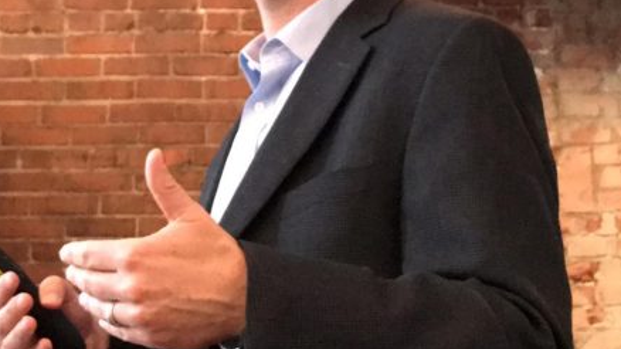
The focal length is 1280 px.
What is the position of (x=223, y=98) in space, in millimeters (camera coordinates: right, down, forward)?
(-269, -234, 3938)

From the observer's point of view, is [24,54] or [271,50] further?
[24,54]

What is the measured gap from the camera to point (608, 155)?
3.98 metres

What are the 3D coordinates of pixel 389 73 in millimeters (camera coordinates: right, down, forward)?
(75, -97, 1226)

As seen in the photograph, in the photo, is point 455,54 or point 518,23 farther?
point 518,23

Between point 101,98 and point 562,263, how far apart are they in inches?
116

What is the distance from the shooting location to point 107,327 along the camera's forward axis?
3.31 feet

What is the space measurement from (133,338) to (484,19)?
487 millimetres

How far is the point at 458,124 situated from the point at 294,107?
18 cm

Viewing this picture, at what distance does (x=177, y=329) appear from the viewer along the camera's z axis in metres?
0.95

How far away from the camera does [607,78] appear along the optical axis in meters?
4.01

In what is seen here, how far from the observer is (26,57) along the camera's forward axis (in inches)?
157

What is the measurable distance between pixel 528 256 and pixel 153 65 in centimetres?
296

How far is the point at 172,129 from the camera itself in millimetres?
3922

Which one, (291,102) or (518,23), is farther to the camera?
(518,23)

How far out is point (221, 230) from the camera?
0.99 m

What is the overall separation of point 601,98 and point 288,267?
125 inches

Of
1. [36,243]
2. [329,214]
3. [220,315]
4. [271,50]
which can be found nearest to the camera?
[220,315]

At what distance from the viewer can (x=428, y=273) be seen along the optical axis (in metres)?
1.06

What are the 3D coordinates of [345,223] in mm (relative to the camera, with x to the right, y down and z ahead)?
(31, 44, 1161)

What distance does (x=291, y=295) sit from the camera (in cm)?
98

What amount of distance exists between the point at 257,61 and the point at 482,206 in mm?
522

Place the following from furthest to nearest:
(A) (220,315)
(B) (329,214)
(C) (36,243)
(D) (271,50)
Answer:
(C) (36,243)
(D) (271,50)
(B) (329,214)
(A) (220,315)
